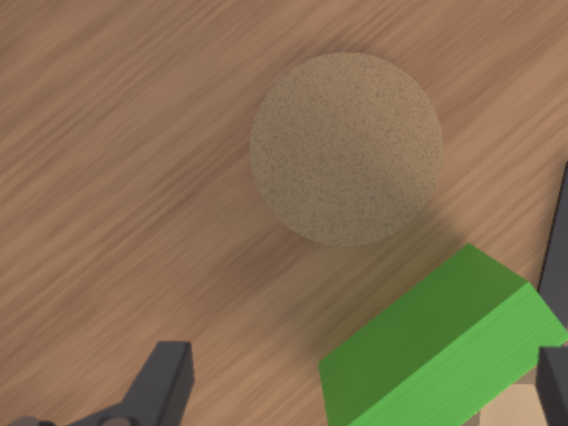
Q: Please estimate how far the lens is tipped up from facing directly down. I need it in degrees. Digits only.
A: 7
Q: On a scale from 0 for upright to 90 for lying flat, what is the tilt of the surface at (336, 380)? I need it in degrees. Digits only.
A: 0
